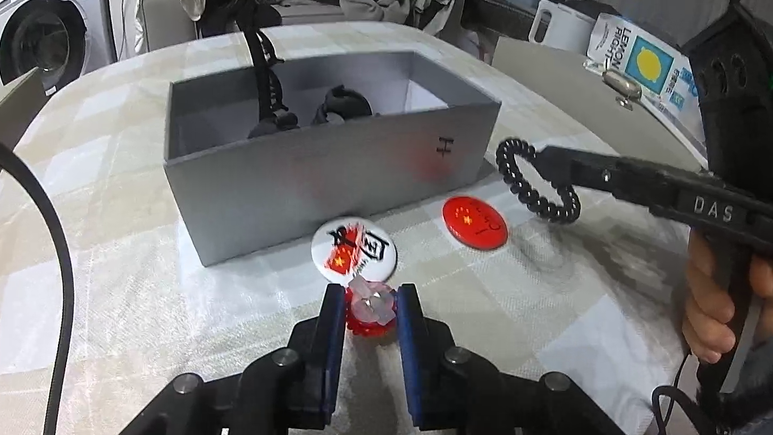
<question>In physical terms, which is narrower: the grey box at (244, 194) or the red tag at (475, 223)?</question>
<answer>red tag</answer>
<question>How should the red tag at (475, 223) be displaced, using the camera's left/right, up/down and forward/back directions, so that it sits where the grey box at (244, 194) is? (in cm)</question>
<answer>11.6 left, then 1.4 up, then 4.9 back</answer>
